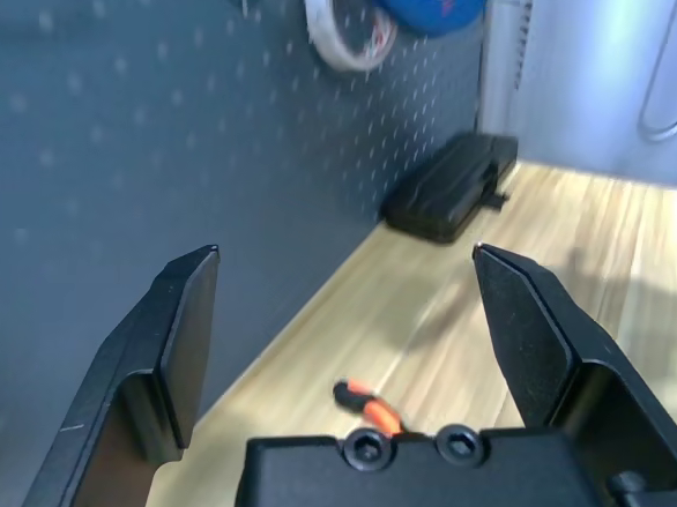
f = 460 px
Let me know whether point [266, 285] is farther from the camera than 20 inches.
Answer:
no
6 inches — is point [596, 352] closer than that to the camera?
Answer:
yes
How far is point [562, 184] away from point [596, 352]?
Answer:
20.6 inches
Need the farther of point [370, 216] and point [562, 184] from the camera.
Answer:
point [562, 184]
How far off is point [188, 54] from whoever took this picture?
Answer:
9.6 inches
